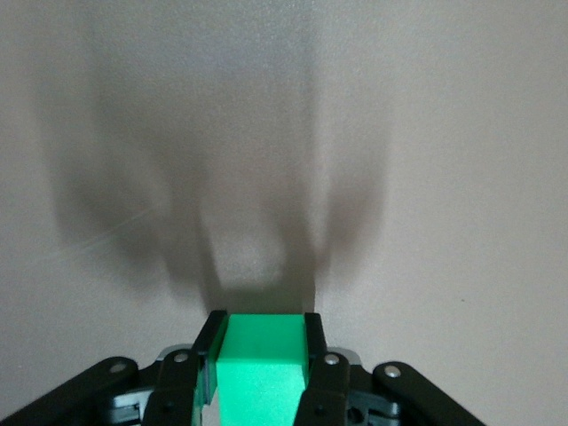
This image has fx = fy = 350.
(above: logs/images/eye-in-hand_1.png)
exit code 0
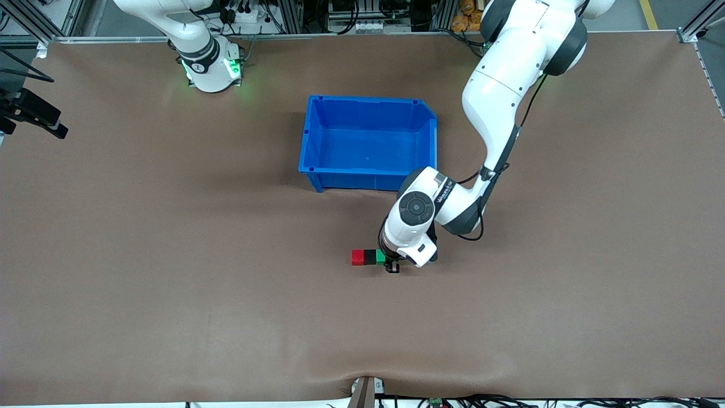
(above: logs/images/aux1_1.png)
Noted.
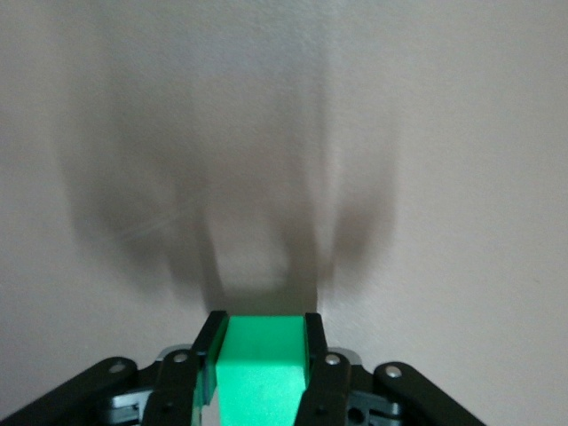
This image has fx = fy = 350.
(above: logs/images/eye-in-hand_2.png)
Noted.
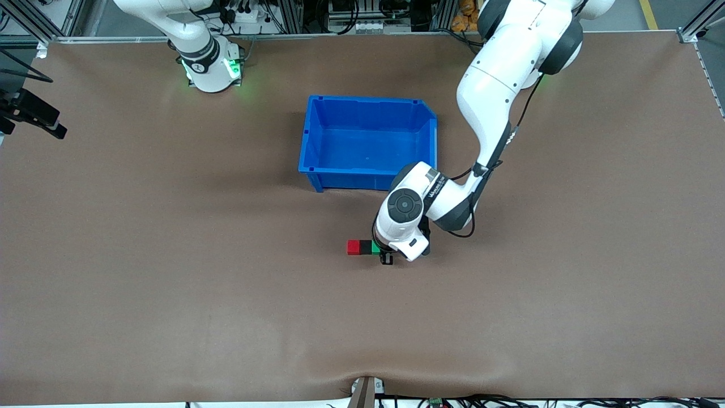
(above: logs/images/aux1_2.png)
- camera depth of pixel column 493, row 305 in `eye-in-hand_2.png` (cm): 16.3
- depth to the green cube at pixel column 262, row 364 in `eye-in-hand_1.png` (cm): 12.9
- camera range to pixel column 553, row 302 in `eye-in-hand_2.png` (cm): 16.2
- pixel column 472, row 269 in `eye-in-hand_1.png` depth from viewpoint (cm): 16.5
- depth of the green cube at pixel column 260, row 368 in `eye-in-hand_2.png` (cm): 12.9
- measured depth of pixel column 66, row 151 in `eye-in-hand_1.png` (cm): 14.0
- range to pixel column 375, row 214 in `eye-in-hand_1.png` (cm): 15.4
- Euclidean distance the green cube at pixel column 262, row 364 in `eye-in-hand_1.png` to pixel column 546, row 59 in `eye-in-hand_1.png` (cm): 16.3
